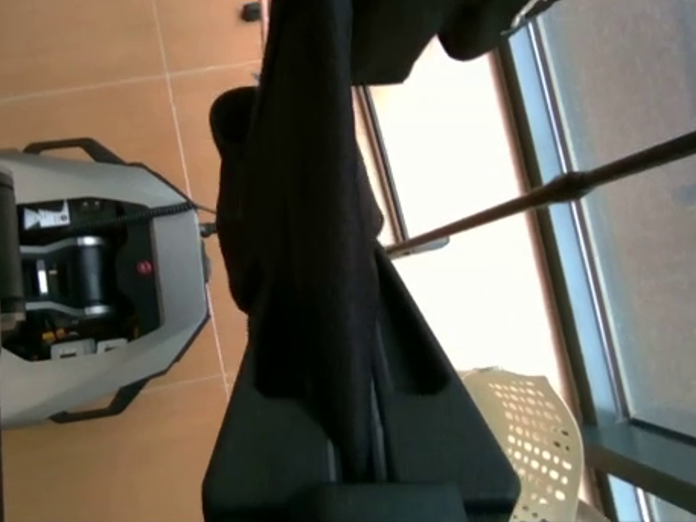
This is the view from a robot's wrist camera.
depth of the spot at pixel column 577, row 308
From where the picture was taken, the spot at pixel column 577, row 308 is about 141.6 centimeters away.

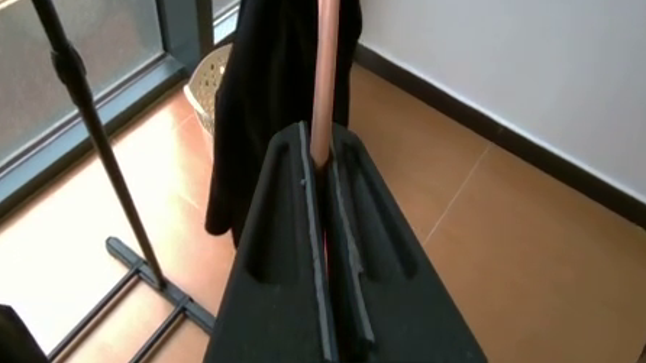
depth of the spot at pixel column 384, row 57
From where the picture was taken, the spot at pixel column 384, row 57 is about 159.8 centimeters away.

